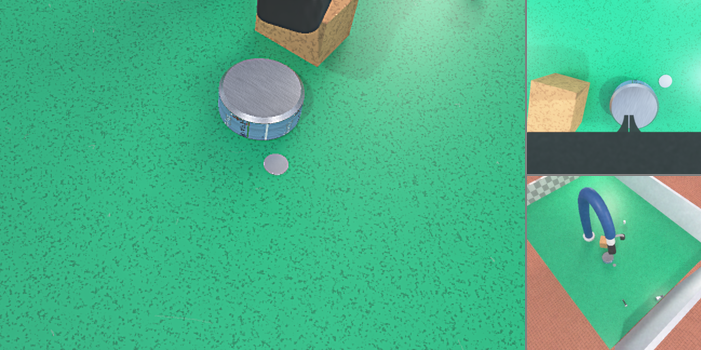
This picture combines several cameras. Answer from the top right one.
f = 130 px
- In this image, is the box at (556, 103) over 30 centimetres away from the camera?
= No.
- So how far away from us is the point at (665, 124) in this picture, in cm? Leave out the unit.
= 25.7
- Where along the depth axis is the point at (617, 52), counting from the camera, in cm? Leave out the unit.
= 23.1
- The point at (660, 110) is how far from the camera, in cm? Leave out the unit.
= 25.0
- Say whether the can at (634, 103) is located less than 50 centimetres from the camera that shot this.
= Yes.
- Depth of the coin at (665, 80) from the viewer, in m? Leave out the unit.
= 0.231
